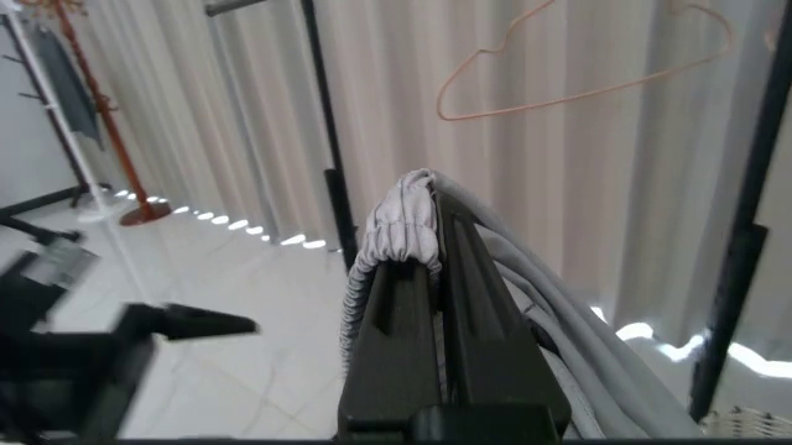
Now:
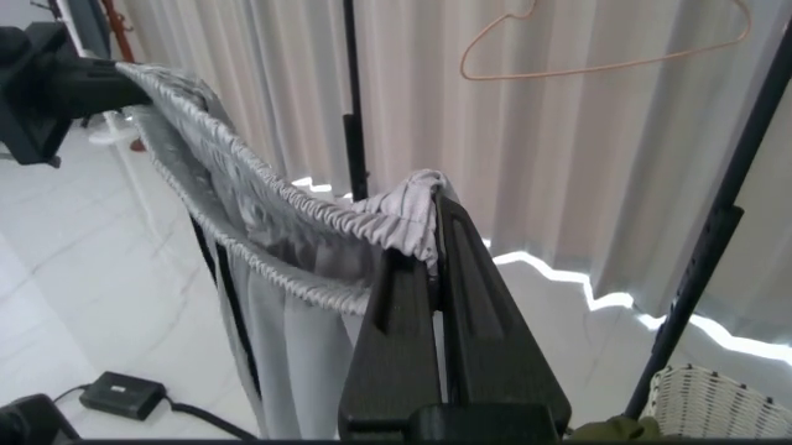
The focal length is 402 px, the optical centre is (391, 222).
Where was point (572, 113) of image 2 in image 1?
[558, 143]
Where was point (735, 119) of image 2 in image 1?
[725, 132]
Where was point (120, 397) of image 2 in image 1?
out of view
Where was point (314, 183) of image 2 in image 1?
[308, 240]
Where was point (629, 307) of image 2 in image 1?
[648, 337]
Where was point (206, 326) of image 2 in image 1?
[199, 407]
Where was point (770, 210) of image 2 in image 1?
[780, 221]
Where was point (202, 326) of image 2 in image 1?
[195, 408]
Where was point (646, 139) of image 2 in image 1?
[638, 161]
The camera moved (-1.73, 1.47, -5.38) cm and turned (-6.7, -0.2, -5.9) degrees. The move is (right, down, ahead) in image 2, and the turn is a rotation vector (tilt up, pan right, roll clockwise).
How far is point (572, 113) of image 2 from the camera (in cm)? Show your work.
Same point in image 1: (558, 143)
Lens distortion: small
Without the rotation = (558, 143) rotated by (6.7, 0.2, 5.9) degrees = (574, 111)
Shift in x = 574 − 572 = 2 px, too small to triangulate
Depth ≈ 123.5 cm
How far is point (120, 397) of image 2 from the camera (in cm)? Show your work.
Same point in image 1: out of view, so can't triangulate
Depth ≈ 111.3 cm
